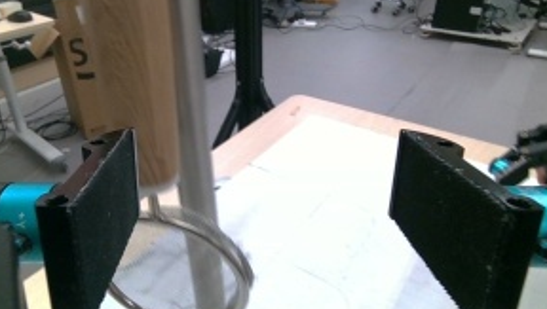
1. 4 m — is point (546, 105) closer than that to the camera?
Yes.
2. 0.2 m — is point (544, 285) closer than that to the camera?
No.
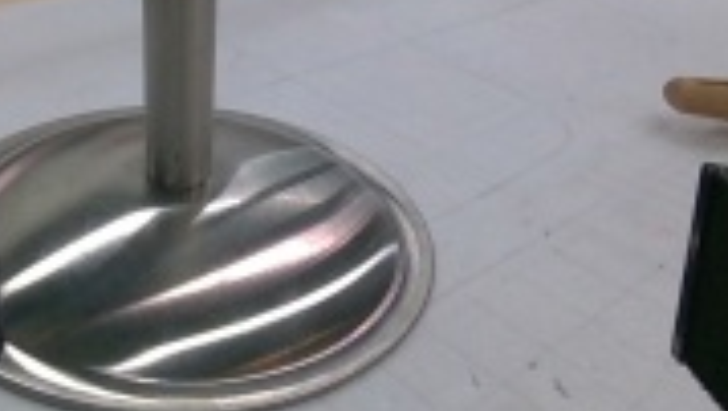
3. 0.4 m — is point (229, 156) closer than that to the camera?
Yes.
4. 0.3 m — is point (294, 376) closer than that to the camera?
Yes.
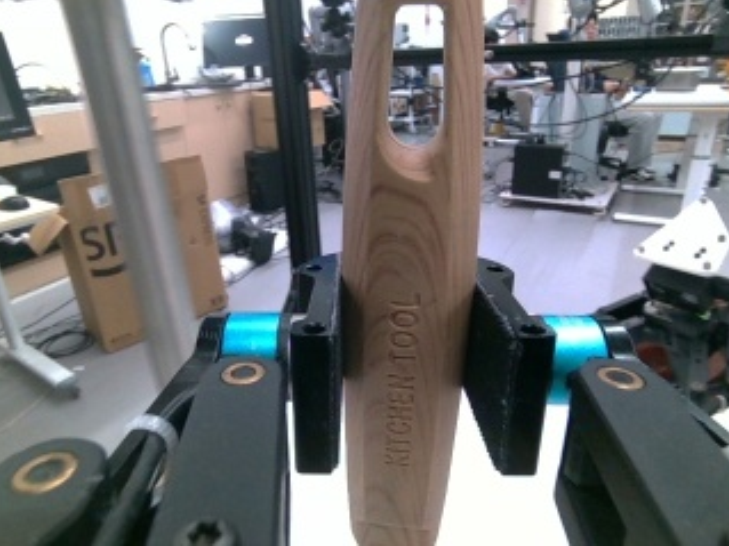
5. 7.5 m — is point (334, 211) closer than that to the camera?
Yes.
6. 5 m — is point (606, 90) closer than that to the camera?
Yes.
